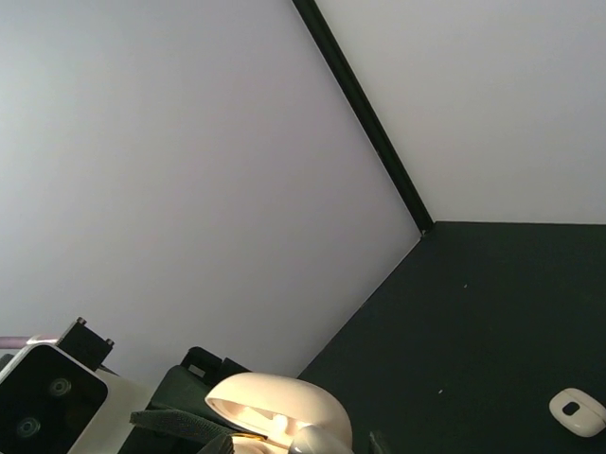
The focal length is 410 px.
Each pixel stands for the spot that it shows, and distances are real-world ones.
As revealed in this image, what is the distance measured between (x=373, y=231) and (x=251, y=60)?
45.6cm

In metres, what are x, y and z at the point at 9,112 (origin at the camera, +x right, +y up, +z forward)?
(-0.435, 0.171, 0.589)

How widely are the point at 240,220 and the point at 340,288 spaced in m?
0.278

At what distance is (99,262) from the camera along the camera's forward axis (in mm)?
659

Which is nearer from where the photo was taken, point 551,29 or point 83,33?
point 551,29

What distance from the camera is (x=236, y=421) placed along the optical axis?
0.135 m

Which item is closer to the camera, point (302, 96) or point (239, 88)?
point (239, 88)

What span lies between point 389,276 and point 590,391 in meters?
0.457

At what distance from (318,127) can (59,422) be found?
775mm

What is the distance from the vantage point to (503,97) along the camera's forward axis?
689 mm

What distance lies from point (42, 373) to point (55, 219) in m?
0.536

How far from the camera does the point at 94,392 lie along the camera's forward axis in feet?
0.595

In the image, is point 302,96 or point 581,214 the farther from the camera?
point 302,96

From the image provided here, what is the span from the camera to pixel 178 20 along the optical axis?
2.342ft

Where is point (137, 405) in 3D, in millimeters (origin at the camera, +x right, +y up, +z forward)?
(-80, -87, 195)

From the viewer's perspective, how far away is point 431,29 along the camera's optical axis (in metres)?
0.700

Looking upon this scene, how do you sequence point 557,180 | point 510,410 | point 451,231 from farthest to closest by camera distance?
point 451,231 → point 557,180 → point 510,410

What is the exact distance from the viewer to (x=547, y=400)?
1.675 ft

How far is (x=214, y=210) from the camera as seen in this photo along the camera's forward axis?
29.79 inches

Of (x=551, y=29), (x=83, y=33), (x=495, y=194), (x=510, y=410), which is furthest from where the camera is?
(x=495, y=194)

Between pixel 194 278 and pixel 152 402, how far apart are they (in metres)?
0.579

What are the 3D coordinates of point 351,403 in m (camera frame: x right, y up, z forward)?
(0.080, -0.292, 0.677)

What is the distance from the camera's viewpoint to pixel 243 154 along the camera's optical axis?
784 mm
